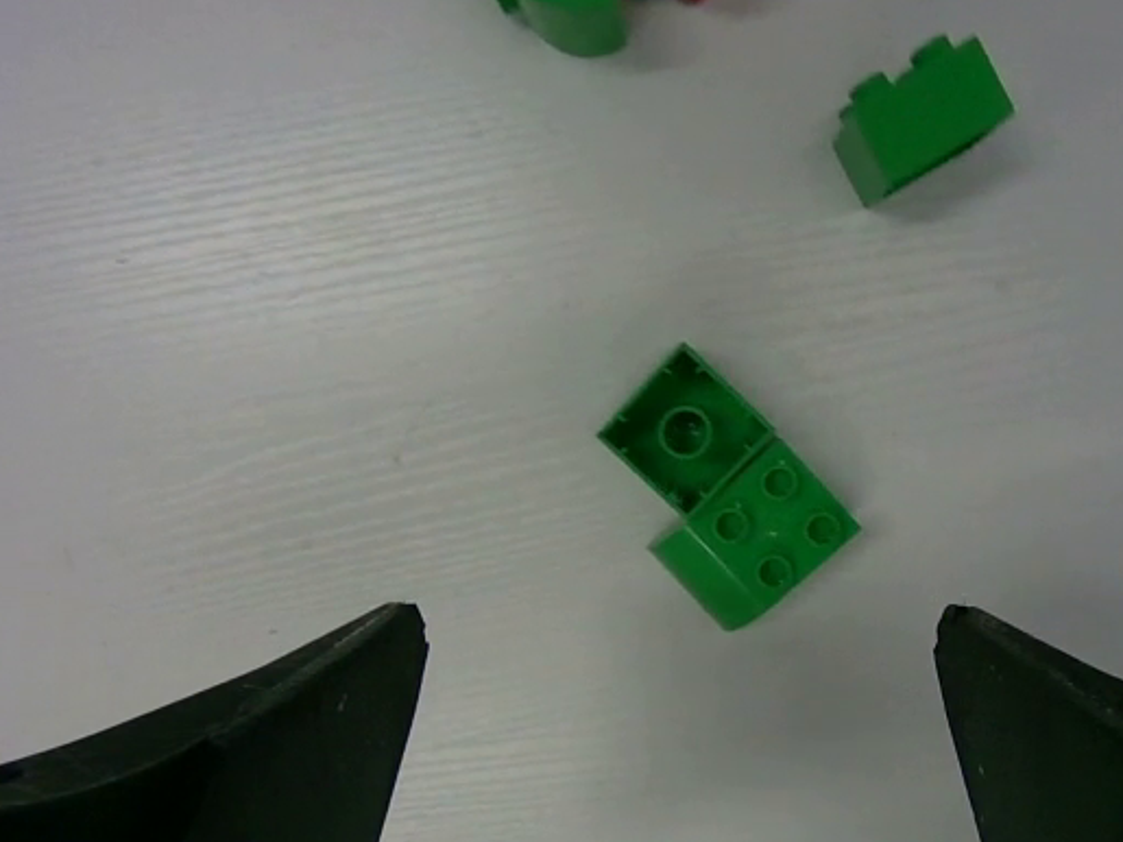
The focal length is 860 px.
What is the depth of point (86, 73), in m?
0.221
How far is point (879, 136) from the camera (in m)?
0.189
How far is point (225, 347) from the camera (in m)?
0.231
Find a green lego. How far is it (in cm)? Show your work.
Pixel: (908, 125)
Edge pixels: (840, 160), (993, 68)
Apparent span = sqrt((993 - 840)**2 + (160 - 68)**2) = 179 px
Physical span ~ 3.9 cm
Distance = focal length * physical span / apparent span = 860 * 3.9 / 179 = 18.7 cm
